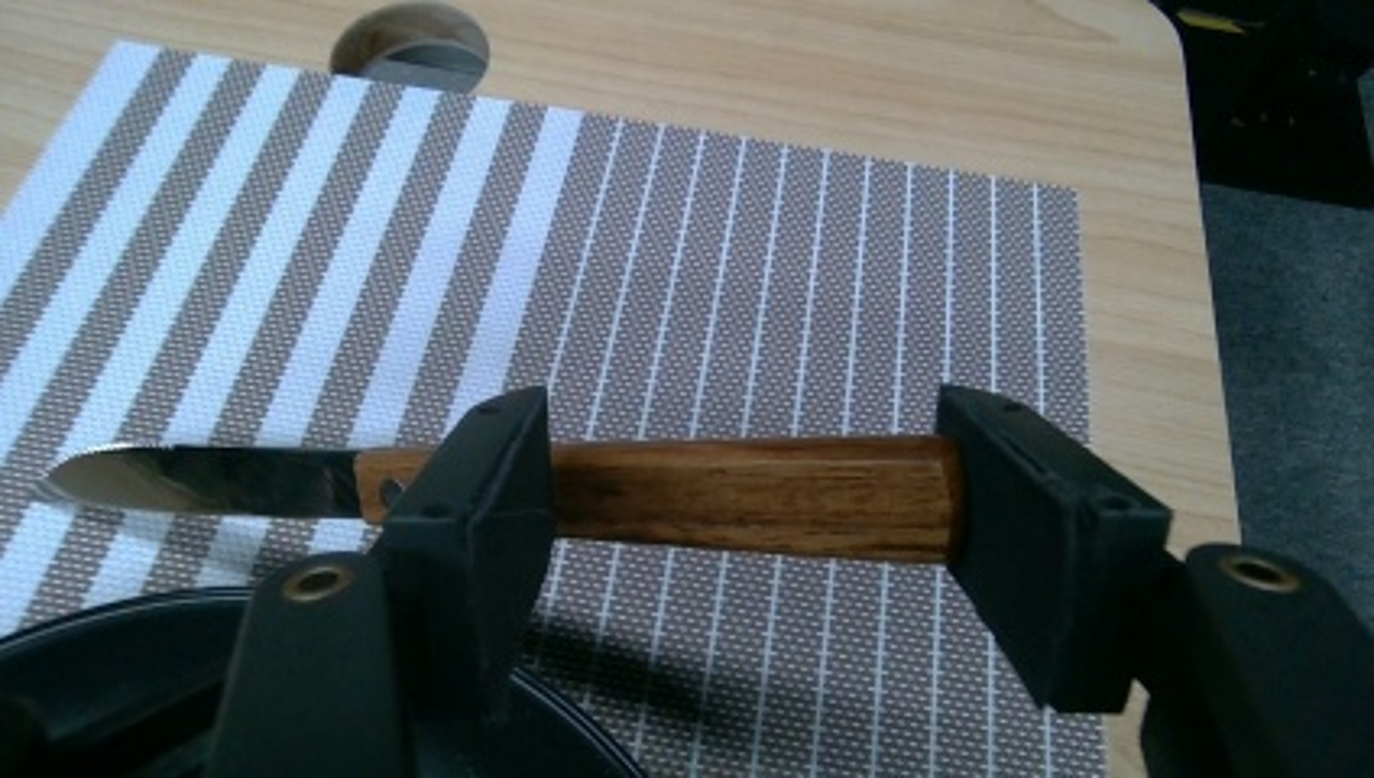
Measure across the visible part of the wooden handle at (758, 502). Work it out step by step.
True size ≈ 1.5 cm
Edge pixels: (758, 442), (758, 549)
Size in the image = 549 - 442 = 107 px
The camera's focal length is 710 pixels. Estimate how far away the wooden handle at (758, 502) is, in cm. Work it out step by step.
Depth = focal length * true size / size in the image = 710 * 1.5 / 107 = 10.0 cm
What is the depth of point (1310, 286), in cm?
106.0
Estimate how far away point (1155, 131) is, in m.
0.227
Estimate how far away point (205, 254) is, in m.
0.194
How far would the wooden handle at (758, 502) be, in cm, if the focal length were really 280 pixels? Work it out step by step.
Depth = focal length * true size / size in the image = 280 * 1.5 / 107 = 3.9 cm
